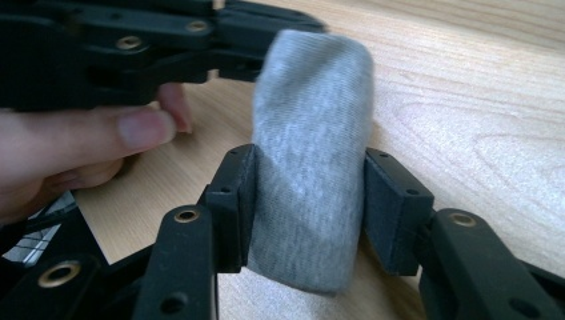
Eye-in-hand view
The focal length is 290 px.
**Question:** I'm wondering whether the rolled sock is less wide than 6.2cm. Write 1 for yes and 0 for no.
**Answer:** 1

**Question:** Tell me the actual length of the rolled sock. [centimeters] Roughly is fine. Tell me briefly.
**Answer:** End to end, the rolled sock spans about 7cm.

